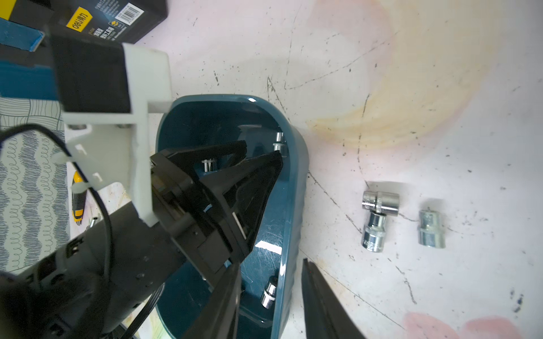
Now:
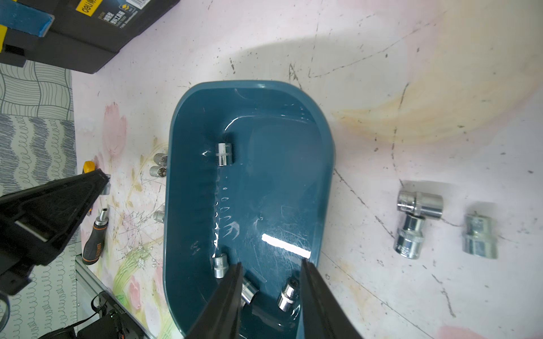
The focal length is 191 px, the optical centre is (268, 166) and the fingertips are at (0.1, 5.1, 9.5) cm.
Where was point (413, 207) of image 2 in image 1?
[375, 205]
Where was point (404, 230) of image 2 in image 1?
[369, 227]
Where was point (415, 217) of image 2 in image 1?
[377, 215]
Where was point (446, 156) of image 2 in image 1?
[402, 159]
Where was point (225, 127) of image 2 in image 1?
[210, 135]
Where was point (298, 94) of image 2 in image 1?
[268, 108]
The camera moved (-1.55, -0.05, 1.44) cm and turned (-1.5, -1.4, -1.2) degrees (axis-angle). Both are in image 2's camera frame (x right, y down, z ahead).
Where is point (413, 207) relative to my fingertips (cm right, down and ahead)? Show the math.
In image 1: (375, 205)
Lens distortion: small
Without the rotation = (375, 205) rotated by (1.5, 1.4, 1.2) degrees = (380, 203)
Disparity in x = 380 − 413 = -33 px
Pixels from centre = 380 − 268 = 112 px
Depth = (focal length × move right − pixels from centre × move ahead) ÷ disparity = (191 × (-1.55) − 112 × 1.44) ÷ (-33) = (-296.05 − 161.28) ÷ (-33) = -457.33 ÷ (-33) = 13.9 cm
Right of the camera ≈ 10.6 cm
Down from the camera ≈ 2.8 cm
Offset = (right, down, depth) − fingertips = (10.6, 2.8, 13.9) − (0.1, 5.1, 9.5) = (10.5, -2.3, 4.4) cm
Between the fingers? no
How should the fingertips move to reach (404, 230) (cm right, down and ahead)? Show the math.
In image 1: (369, 227)
Lens distortion: small
Without the rotation = (369, 227) rotated by (1.5, 1.4, 1.2) degrees = (373, 224)
Disparity in x = 373 − 404 = -31 px
Pixels from centre = 373 − 268 = 105 px
Depth = (focal length × move right − pixels from centre × move ahead) ÷ disparity = (191 × (-1.55) − 105 × 1.44) ÷ (-31) = (-296.05 − 151.2) ÷ (-31) = -447.25 ÷ (-31) = 14.4 cm
Right of the camera ≈ 10.3 cm
Down from the camera ≈ 4.6 cm
Offset = (right, down, depth) − fingertips = (10.3, 4.6, 14.4) − (0.1, 5.1, 9.5) = (10.2, -0.5, 4.9) cm
Between the fingers? no
